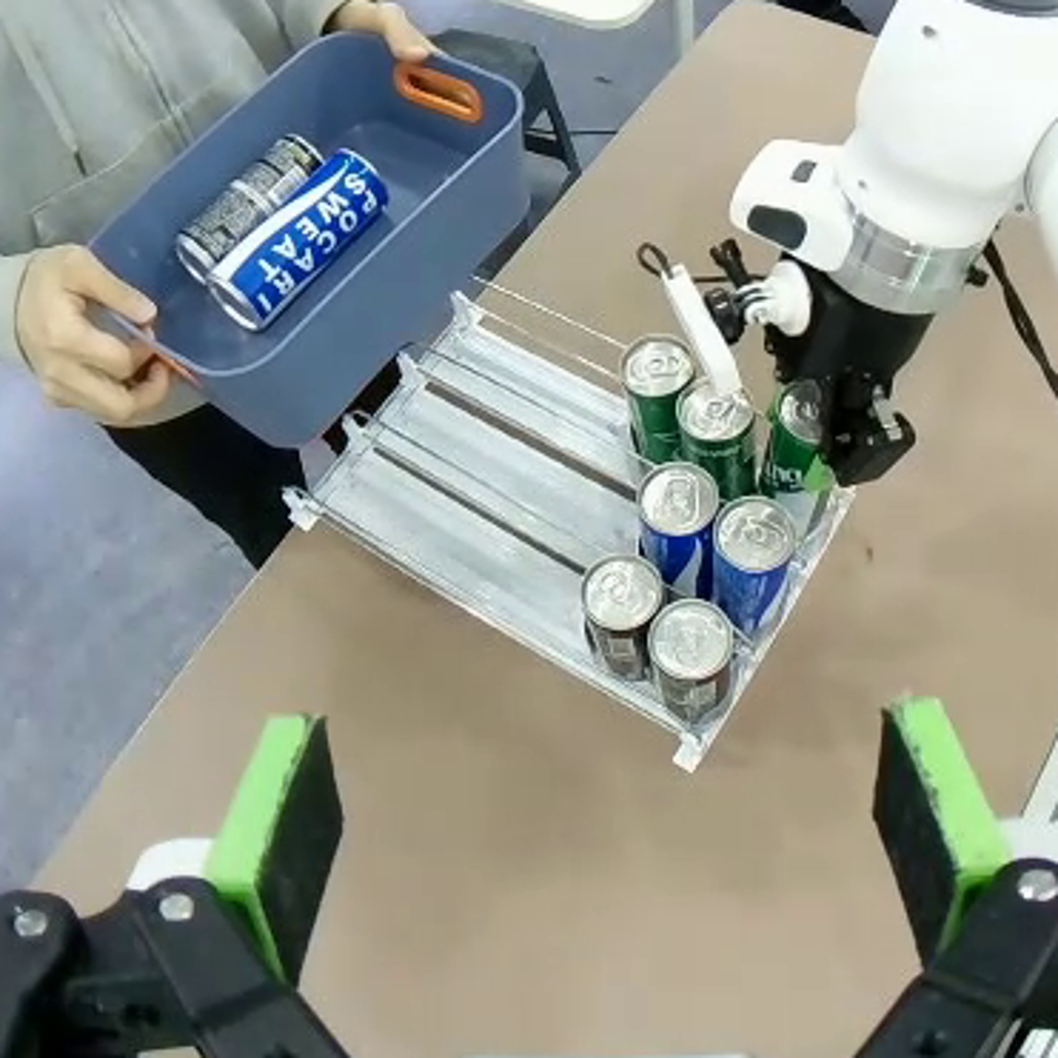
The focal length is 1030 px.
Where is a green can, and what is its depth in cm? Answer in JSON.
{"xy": [708, 443], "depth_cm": 66.6}
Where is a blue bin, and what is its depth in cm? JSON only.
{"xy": [437, 129], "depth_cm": 75.6}
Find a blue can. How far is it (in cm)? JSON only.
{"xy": [266, 272], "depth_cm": 64.4}
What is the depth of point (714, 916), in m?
0.630
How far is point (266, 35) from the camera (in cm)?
77.9
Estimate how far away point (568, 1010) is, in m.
0.603
